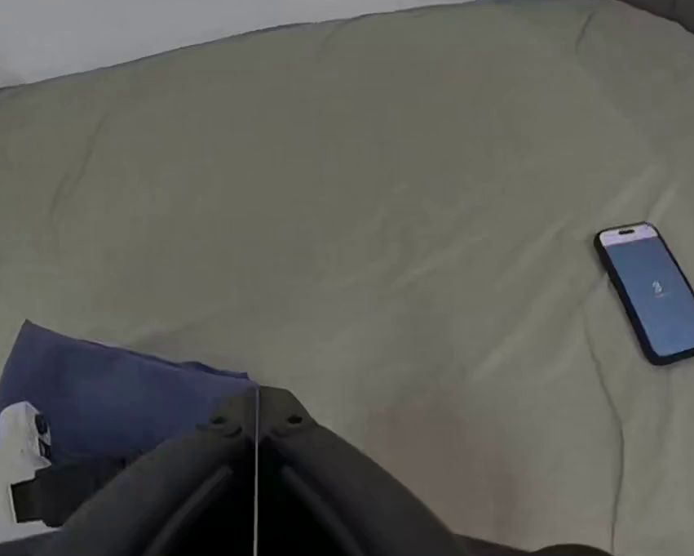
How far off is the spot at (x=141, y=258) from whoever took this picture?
0.465m
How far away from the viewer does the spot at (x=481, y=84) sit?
0.657m
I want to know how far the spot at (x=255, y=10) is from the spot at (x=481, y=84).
0.715m
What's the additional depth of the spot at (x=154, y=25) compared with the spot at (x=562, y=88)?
0.443m
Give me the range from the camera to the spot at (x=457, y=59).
0.735m
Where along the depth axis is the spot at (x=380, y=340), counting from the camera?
0.374m
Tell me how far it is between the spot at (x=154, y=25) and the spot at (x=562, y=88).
1.043m
